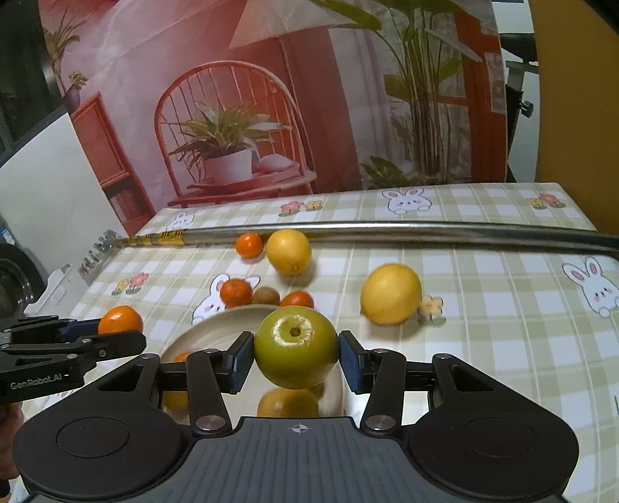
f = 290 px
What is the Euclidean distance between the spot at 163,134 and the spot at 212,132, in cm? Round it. 17 centimeters
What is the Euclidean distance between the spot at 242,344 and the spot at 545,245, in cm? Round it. 39 centimeters
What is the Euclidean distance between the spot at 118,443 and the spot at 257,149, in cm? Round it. 76 centimeters
